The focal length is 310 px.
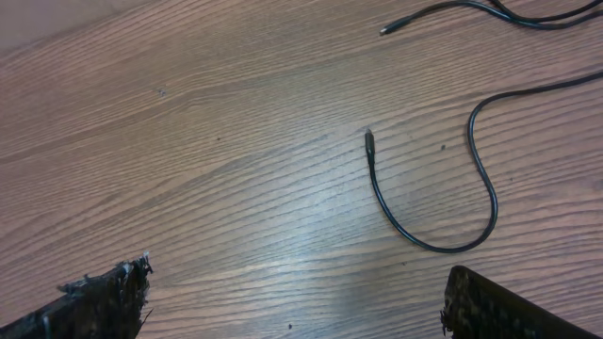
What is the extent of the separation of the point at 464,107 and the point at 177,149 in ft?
1.09

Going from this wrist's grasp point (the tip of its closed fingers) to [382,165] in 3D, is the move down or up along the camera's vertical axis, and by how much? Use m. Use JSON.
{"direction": "up", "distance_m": 0.038}

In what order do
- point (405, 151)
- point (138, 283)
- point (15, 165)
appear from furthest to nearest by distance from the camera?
point (15, 165) > point (405, 151) > point (138, 283)

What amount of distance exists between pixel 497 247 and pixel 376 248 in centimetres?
11.5

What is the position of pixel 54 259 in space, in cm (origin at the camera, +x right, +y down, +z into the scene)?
(-29.7, 11.1, 36.7)

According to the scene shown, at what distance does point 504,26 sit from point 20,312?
0.65 metres

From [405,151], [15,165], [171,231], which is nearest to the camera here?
[405,151]

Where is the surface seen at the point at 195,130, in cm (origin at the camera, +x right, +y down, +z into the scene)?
(-12.6, -4.6, 37.2)

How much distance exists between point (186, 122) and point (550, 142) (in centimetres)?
40.2

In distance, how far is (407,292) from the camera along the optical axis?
300mm

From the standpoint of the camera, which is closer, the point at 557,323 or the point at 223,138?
the point at 557,323

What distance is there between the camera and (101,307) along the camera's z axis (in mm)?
73

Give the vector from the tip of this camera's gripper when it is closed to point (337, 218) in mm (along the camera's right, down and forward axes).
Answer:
(41, 19, 230)

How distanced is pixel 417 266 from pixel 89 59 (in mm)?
492

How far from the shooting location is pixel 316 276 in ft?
1.04

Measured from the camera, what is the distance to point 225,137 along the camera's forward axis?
363 millimetres

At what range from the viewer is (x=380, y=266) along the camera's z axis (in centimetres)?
30.9

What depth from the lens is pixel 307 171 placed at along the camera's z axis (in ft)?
1.11

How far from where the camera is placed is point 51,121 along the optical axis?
1.341 ft

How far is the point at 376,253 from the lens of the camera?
0.31 m

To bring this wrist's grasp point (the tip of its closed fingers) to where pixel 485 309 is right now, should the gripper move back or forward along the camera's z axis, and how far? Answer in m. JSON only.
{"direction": "back", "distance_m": 0.018}

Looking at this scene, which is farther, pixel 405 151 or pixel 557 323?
pixel 405 151

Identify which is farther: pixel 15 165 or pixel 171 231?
pixel 15 165

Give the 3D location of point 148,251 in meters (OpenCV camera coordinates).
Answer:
(-0.174, 0.097, 0.350)

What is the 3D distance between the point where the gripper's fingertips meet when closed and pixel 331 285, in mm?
236

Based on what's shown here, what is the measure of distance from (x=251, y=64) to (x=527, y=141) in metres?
0.32

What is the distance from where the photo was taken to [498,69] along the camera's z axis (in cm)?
32.9
